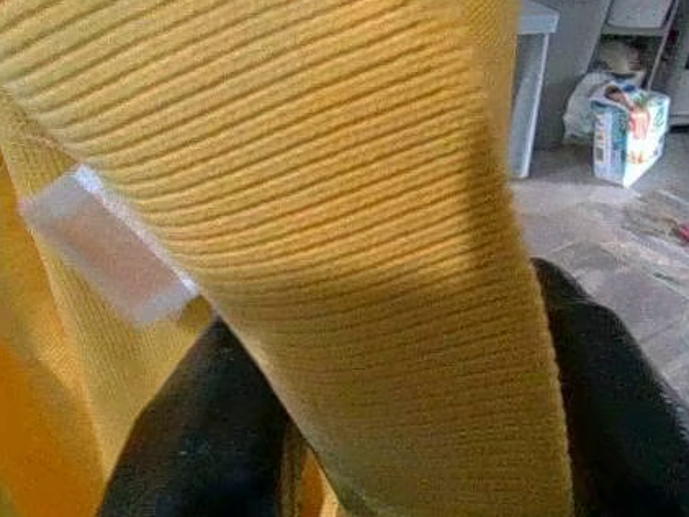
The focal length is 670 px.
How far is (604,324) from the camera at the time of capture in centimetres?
7.0

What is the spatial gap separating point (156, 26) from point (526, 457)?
1.94 inches

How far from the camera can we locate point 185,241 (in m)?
0.061

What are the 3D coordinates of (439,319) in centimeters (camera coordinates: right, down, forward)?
(0.8, 0.5, 5.7)

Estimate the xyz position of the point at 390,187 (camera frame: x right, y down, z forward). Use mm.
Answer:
(4, -6, 57)

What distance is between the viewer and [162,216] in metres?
0.061

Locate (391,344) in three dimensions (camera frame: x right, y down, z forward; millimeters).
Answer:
(4, 7, 58)

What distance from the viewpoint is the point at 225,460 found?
0.059m

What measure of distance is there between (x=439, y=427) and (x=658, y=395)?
2.1cm

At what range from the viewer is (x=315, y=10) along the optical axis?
57 millimetres

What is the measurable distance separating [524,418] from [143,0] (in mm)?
49

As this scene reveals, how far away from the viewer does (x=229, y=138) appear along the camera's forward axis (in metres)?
0.058

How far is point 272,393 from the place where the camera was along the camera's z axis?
0.210 ft

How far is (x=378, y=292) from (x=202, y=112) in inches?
0.87

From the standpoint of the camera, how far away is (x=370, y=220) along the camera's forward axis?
0.057 m

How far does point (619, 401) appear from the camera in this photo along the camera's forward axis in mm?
60
